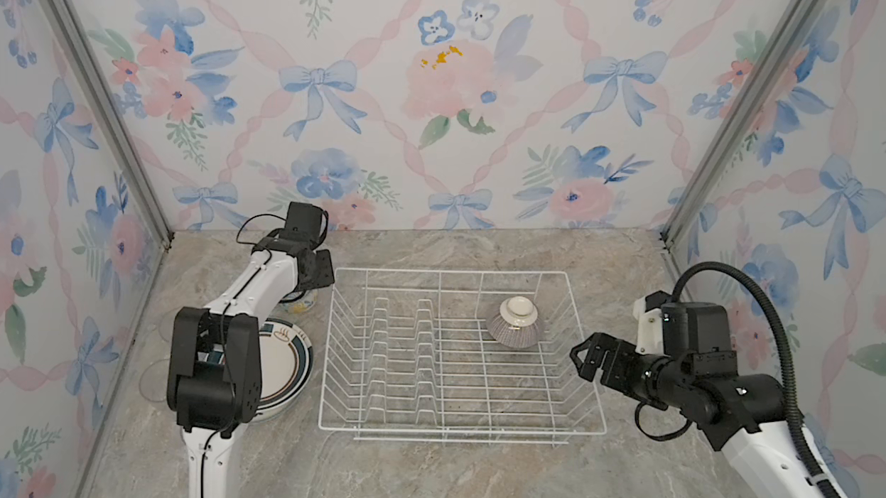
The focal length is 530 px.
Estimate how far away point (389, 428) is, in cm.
93.1
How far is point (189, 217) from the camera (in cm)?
123.0
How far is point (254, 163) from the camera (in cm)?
111.8
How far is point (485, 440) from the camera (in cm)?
92.2
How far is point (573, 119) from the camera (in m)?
1.040
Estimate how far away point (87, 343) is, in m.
0.960
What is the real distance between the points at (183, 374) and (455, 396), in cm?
52.4
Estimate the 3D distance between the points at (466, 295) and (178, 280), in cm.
61.7
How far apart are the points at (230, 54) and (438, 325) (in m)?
0.626
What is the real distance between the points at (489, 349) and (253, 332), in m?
0.570
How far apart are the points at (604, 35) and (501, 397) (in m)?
0.662
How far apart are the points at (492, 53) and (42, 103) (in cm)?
75.3
